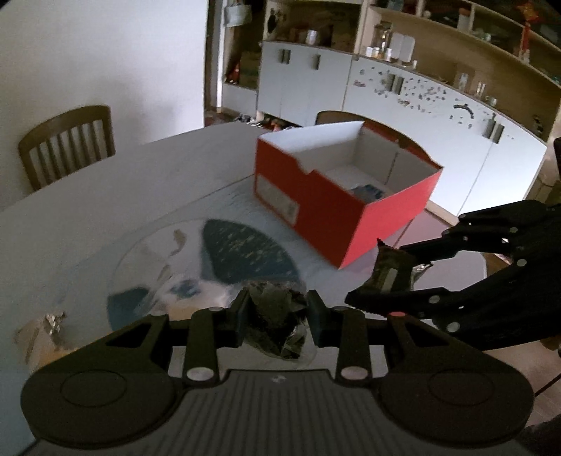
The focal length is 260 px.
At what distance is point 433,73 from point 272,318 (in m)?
2.318

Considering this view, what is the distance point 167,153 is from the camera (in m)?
0.554

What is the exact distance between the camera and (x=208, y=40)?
8.036 ft

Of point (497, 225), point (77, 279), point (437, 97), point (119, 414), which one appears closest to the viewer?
point (119, 414)

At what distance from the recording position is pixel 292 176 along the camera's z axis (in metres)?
0.359

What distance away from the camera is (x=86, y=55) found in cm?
67.6

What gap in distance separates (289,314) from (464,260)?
0.434 metres

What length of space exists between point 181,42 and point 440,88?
168.3cm

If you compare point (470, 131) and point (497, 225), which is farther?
point (470, 131)

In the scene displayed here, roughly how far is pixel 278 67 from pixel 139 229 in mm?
2466

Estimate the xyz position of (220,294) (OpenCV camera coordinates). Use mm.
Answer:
(-58, 61, 256)

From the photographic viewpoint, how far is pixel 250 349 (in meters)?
0.255

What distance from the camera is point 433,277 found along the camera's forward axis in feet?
1.176

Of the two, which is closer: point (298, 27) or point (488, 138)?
point (488, 138)

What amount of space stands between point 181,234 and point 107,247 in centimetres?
11.8

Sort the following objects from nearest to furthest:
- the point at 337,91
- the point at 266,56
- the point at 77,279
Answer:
the point at 77,279 < the point at 337,91 < the point at 266,56

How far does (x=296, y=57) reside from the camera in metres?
2.030

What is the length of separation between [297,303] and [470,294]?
100 millimetres

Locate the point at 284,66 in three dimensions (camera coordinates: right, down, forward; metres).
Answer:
(0.065, -1.606, 2.159)

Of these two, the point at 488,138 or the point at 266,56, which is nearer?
the point at 488,138

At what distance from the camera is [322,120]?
0.889 meters

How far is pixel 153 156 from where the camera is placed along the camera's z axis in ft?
1.764

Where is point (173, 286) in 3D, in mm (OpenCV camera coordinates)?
(-111, 56, 260)
